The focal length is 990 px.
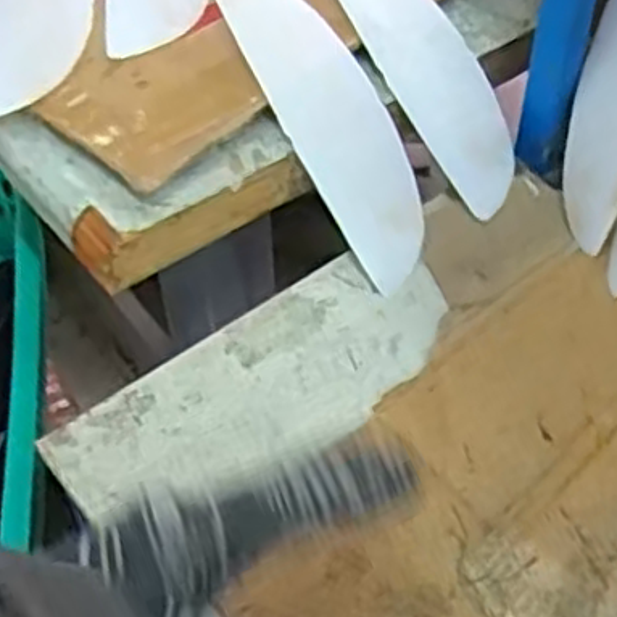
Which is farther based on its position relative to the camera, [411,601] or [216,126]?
[216,126]

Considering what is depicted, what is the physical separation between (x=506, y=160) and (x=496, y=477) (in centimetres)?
23.4

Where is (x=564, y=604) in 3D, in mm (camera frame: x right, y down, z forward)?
(125, 144, 475)

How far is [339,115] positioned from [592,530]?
0.296 metres

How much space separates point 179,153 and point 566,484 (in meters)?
0.293

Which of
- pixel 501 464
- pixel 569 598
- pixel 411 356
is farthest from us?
pixel 411 356

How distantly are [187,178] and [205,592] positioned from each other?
0.991 feet

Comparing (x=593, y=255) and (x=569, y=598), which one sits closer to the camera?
(x=569, y=598)

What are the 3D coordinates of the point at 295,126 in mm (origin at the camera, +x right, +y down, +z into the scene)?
(-8, -115, 626)

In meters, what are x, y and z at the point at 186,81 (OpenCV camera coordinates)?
(-0.076, -0.143, 0.628)

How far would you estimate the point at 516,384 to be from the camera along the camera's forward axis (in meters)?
0.563

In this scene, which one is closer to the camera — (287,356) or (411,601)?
(411,601)

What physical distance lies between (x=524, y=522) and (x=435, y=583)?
0.183 ft

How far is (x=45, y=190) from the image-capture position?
60.5cm

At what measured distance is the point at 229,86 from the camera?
620mm

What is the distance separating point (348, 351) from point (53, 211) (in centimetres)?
19.3

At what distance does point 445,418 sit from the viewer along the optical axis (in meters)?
0.551

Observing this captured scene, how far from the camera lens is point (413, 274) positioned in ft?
2.050

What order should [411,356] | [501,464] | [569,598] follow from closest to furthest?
[569,598]
[501,464]
[411,356]

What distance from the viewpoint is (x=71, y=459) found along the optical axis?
1.825 ft

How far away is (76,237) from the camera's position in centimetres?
59.0

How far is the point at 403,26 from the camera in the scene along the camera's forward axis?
67.5 centimetres

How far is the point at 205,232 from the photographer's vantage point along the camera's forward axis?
1.998 ft
